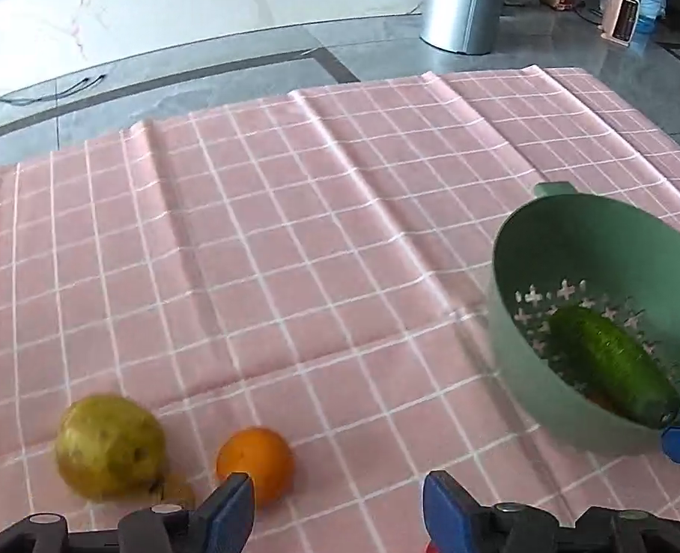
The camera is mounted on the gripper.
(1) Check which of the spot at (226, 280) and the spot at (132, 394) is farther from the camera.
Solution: the spot at (226, 280)
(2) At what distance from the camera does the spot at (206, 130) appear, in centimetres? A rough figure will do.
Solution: 54cm
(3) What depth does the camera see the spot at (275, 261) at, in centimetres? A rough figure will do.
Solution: 43cm
